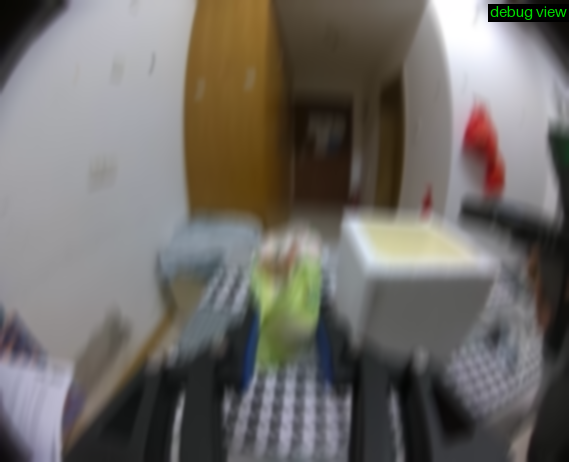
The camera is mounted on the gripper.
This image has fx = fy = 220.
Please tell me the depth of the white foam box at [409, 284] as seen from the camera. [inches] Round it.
7 inches

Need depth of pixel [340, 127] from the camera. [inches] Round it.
132 inches

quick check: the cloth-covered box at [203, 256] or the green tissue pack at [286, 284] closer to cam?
The green tissue pack

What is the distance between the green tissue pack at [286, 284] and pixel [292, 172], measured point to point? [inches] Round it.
149 inches

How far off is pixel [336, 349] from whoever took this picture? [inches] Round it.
3 inches

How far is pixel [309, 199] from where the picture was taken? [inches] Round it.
156 inches

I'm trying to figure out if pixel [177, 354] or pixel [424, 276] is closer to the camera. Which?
Pixel [424, 276]

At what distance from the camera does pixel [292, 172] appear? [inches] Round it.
144 inches

